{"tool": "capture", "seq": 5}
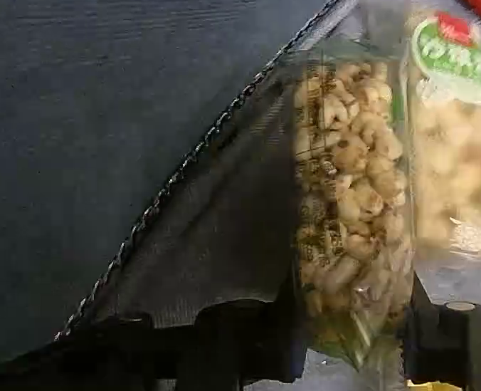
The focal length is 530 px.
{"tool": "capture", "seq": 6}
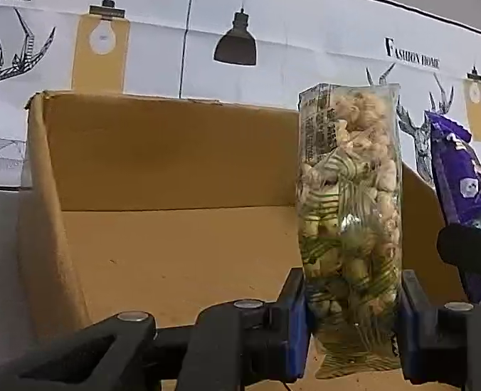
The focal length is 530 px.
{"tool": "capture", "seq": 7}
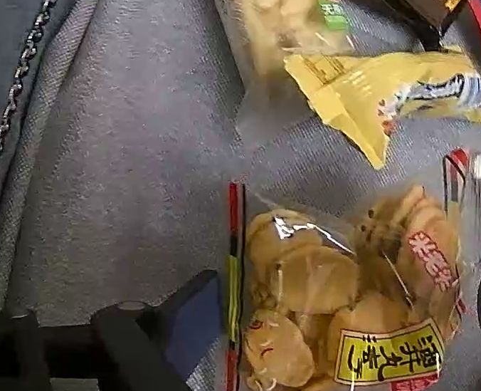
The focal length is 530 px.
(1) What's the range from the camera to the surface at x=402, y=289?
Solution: about 136 mm
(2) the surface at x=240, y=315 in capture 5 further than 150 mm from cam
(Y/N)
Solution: N
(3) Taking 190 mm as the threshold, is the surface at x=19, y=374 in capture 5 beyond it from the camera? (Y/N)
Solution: N
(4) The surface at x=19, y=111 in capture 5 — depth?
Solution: about 73 mm
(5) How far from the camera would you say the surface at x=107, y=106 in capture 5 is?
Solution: about 91 mm
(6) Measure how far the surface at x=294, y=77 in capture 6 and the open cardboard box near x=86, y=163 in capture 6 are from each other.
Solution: about 367 mm
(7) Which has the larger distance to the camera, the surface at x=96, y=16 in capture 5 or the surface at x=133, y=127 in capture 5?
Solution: the surface at x=133, y=127 in capture 5
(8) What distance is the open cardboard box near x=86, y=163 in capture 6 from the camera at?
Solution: about 392 mm
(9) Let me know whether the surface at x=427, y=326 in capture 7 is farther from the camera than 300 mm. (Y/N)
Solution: N
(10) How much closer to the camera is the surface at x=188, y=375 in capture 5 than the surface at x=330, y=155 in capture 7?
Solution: 119 mm
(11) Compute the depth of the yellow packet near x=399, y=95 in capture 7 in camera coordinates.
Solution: about 155 mm
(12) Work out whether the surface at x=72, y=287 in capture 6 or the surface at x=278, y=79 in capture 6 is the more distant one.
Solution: the surface at x=278, y=79 in capture 6
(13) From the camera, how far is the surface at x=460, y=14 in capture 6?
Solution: about 807 mm
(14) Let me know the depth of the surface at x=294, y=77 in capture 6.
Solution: about 679 mm
